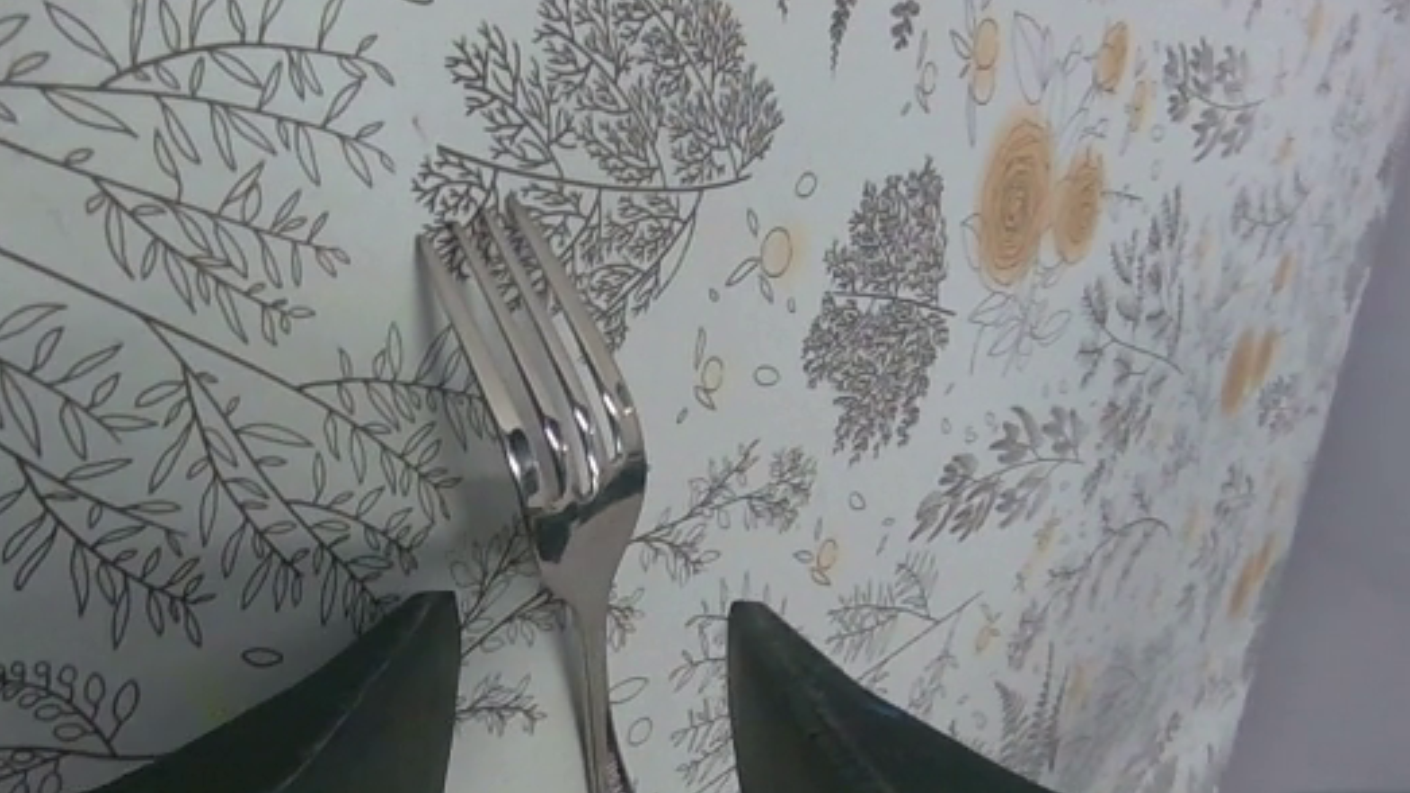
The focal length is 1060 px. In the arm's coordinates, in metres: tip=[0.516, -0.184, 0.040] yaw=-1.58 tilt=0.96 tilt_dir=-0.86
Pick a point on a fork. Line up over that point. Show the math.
Fork: pixel (567, 427)
Spot straight below the gripper: (503, 587)
Error right in the image ≈ 0.001 m
Error up in the image ≈ 0.027 m
Image right, in the arm's axes = (cos(yaw), sin(yaw)) = (cos(-1.58), sin(-1.58)) = (-0.009, -1.000)
Image up, in the arm's axes = (-sin(yaw), cos(yaw)) = (1.000, -0.009)
Move = error right * image right + error up * image up = 0.001 * (-0.009, -1.000) + 0.027 * (1.000, -0.009) = (0.027, -0.001) m
Goal = tip + move = (0.516, -0.184) + (0.027, -0.001) = (0.543, -0.185) m
Distance to move = sqrt(0.027^2 + (-0.001)^2) = 0.027 m
Lined up before the move (within 0.02 m)? 0.027 >= 0.02, so no
